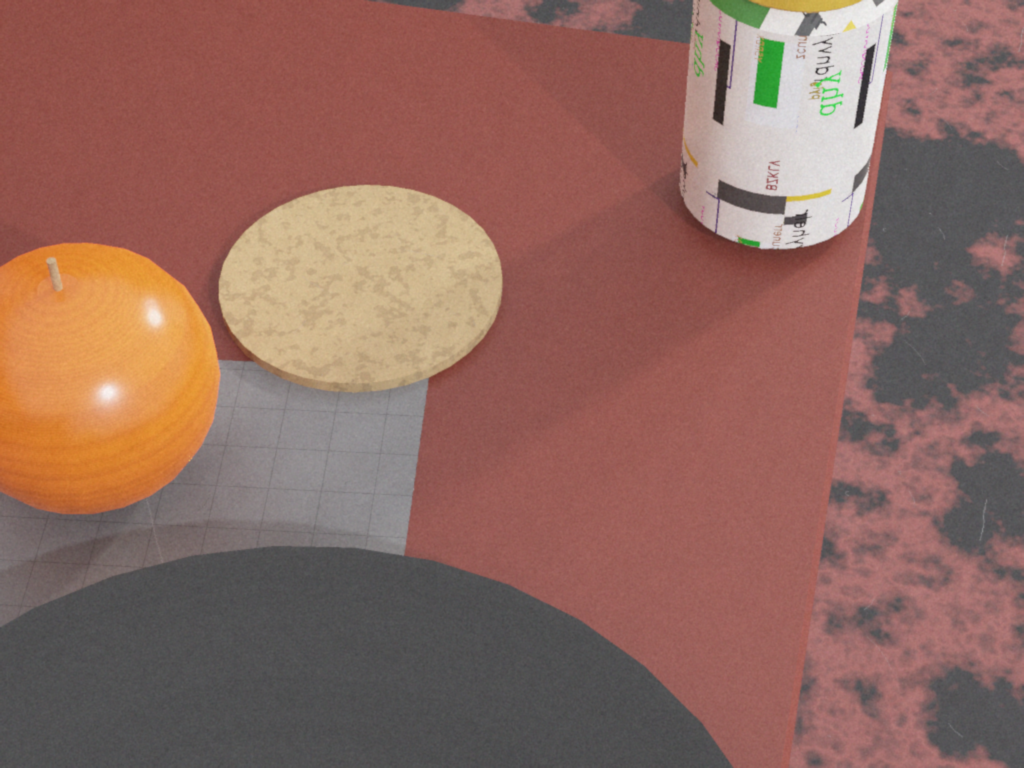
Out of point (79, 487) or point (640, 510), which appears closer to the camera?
point (79, 487)

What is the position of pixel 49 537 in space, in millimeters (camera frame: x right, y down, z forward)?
(-132, 44, 544)

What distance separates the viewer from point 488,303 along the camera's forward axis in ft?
1.97

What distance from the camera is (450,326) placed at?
59.5 cm

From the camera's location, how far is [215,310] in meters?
0.61

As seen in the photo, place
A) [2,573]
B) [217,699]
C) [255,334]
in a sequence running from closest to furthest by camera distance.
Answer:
[217,699] → [2,573] → [255,334]

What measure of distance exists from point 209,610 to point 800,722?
33.59 inches

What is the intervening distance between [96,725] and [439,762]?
8.9 centimetres

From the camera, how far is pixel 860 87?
575mm

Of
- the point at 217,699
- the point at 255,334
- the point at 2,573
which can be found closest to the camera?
the point at 217,699

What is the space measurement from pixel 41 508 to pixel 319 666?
95 millimetres

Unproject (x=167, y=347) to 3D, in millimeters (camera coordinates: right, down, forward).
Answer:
(-93, -10, 514)

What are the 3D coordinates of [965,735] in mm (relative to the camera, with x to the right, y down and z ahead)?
(306, 237, 1286)

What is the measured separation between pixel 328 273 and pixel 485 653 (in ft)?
0.54

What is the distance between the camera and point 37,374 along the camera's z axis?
500 millimetres

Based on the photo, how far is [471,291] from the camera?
1.985 ft

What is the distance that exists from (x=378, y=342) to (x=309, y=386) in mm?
26

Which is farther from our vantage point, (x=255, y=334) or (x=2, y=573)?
(x=255, y=334)

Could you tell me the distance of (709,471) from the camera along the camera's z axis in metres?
0.56

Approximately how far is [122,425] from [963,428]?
106.7 centimetres

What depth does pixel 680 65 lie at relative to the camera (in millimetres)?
690

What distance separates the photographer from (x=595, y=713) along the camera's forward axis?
1.583 ft
